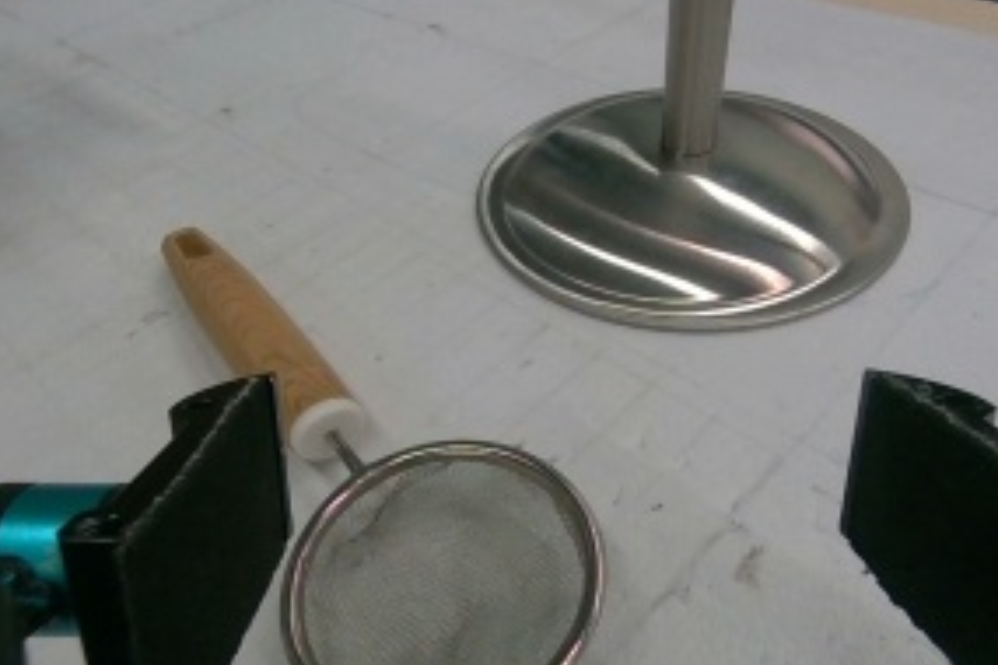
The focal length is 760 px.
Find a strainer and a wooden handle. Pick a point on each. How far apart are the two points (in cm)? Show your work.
Strainer: pixel (446, 561), depth ≈ 18.1 cm
Wooden handle: pixel (257, 337), depth ≈ 21.2 cm
Difference across the image ≈ 7.7 cm
Depth difference = 21.2 − 18.1 = 3.1 cm
Total distance = √(difference across the image² + depth difference²) = √(7.7² + 3.1²) = 8.3 cm
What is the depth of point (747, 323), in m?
0.222
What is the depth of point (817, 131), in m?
0.278
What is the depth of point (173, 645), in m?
0.071
